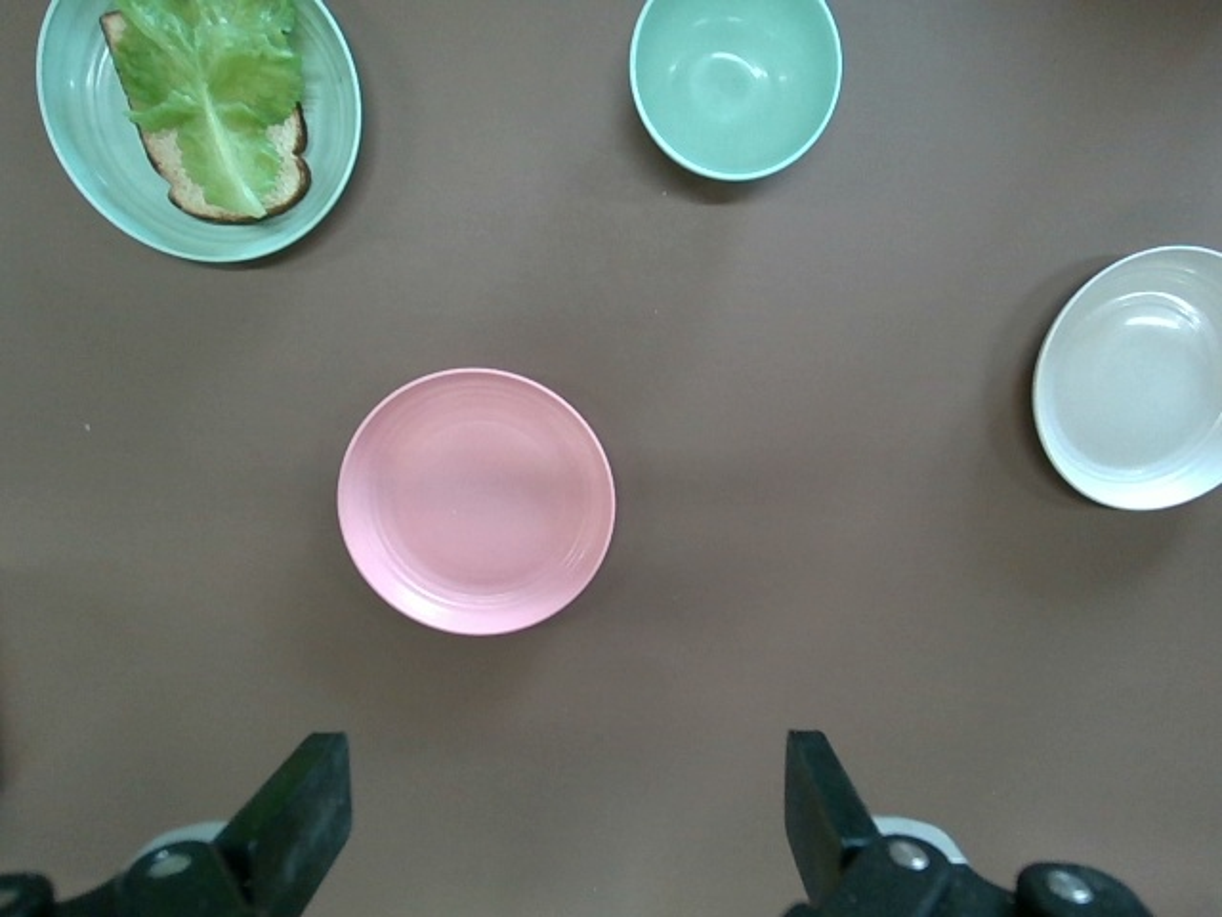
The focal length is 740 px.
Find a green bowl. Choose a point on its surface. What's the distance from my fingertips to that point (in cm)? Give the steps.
Where the fingertips would meet: at (570, 746), depth ≈ 16.4 cm
Green bowl: at (736, 77), depth ≈ 49.5 cm
Ahead = object depth − fingertip depth = 49.5 − 16.4 = 33.1 cm
Right of the fingertips ≈ 9.0 cm
Down from the fingertips ≈ -32.4 cm
Distance = √(ahead² + right² + down²) = √(33.1² + 9.0² + (-32.4)²) = 47.2 cm
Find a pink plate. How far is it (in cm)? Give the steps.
Pixel: (478, 491)
Edges: (338, 501), (613, 501)
Size in the image = 613 − 338 = 275 px
Actual size ≈ 19.7 cm
Depth = focal length × actual size / size in the image = 740 × 19.7 / 275 = 53.0 cm
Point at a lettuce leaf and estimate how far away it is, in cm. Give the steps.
Pixel: (210, 67)
Edges: (132, 108), (293, 108)
Size in the image = 293 − 132 = 161 px
Actual size ≈ 10.0 cm
Depth = focal length × actual size / size in the image = 740 × 10.0 / 161 = 46.0 cm
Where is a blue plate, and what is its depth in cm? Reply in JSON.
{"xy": [83, 100], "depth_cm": 47.4}
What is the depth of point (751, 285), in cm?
53.8
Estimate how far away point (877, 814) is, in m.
0.631
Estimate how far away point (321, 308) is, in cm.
52.4
